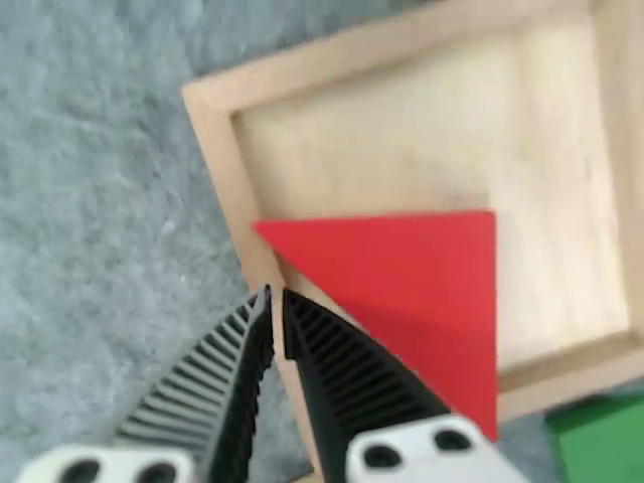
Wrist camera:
In this photo, of the red triangle @ (413,283) and point (410,408), the more distant one is the red triangle @ (413,283).
The depth of point (468,122) is 130mm.
Point (367,380) is at a depth of 94mm.
